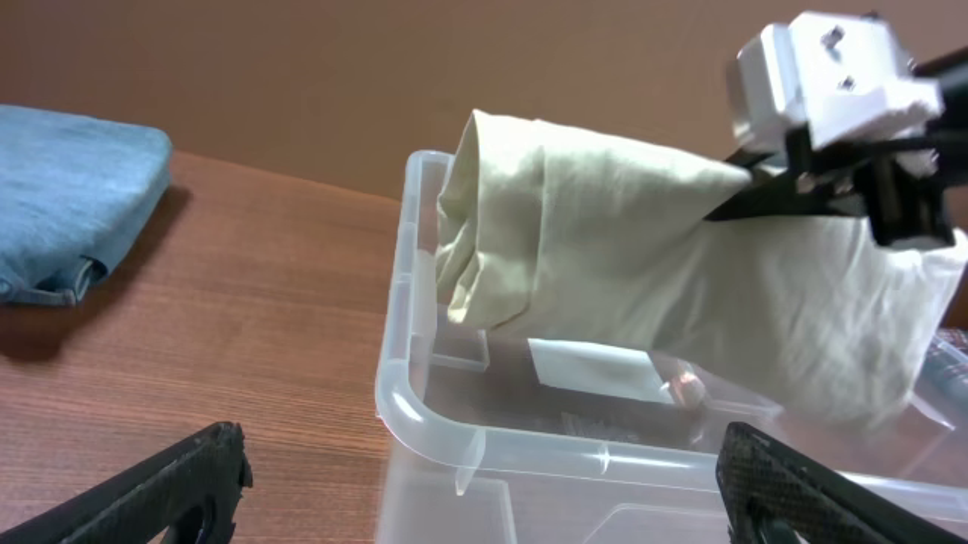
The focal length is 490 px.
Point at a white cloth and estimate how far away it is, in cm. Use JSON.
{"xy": [586, 259], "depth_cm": 26.9}
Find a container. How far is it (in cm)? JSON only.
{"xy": [539, 458], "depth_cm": 15.7}
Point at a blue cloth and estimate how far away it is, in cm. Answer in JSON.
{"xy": [85, 179], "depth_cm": 36.7}
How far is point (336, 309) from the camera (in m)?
0.397
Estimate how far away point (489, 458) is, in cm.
15.3
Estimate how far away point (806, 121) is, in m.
0.173
